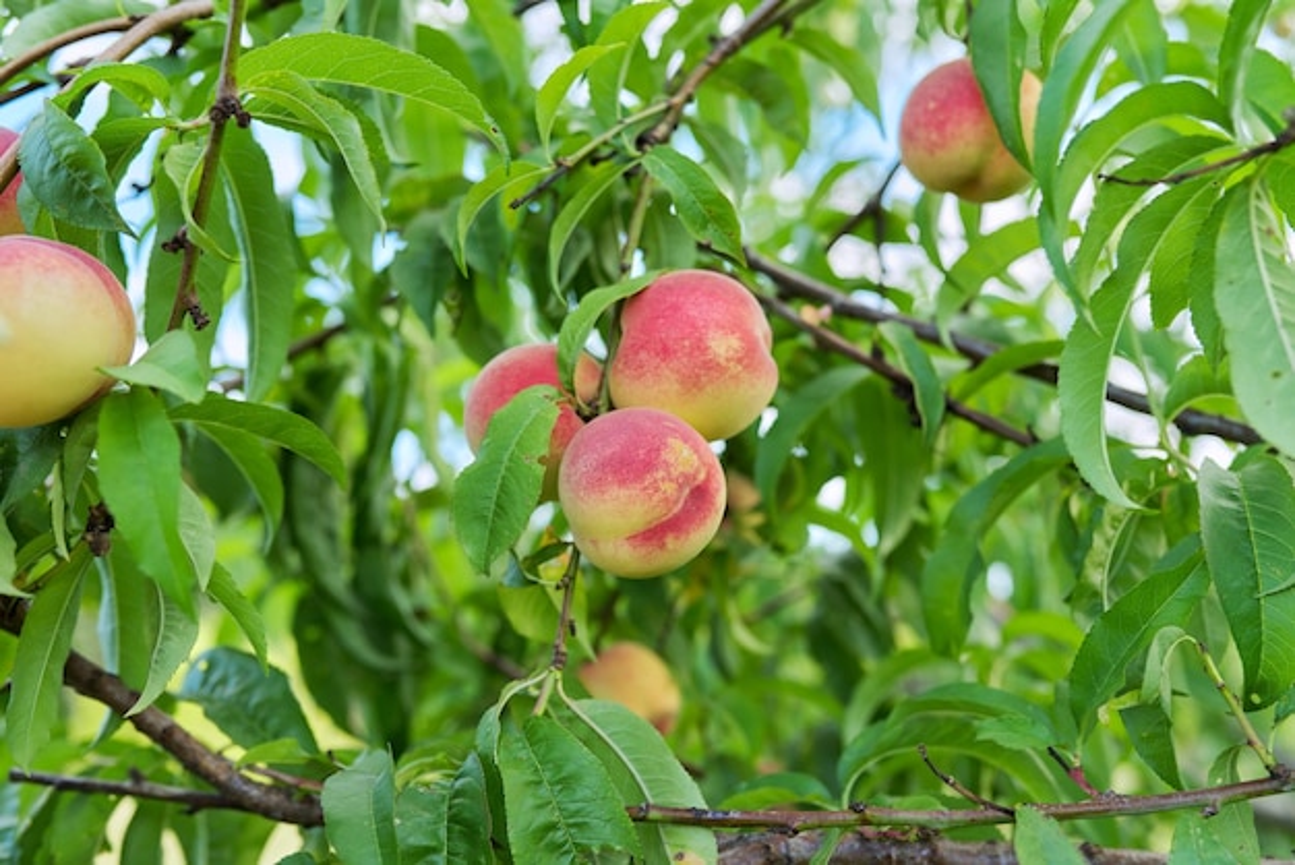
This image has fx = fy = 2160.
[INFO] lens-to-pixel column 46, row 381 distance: 722 mm
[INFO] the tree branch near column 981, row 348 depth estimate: 1106 mm
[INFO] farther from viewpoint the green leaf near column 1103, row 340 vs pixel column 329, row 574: pixel column 329, row 574
